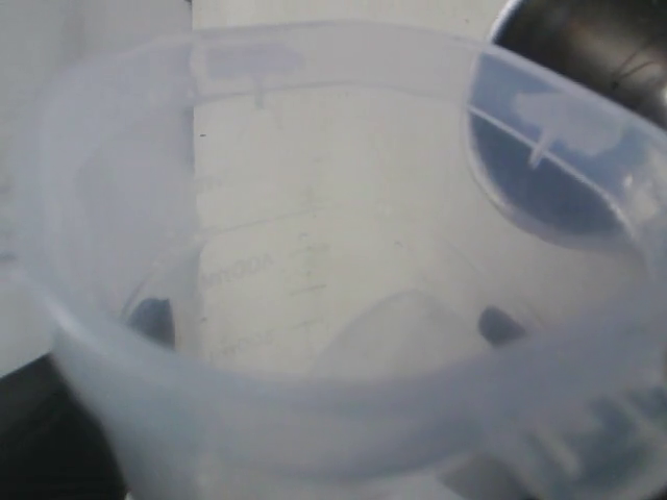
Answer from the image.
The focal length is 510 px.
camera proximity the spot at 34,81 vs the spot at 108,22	The spot at 34,81.
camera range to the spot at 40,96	0.412 meters.
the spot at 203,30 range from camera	0.513 meters.
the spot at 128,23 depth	0.494 meters.
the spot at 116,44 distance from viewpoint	0.472 meters.
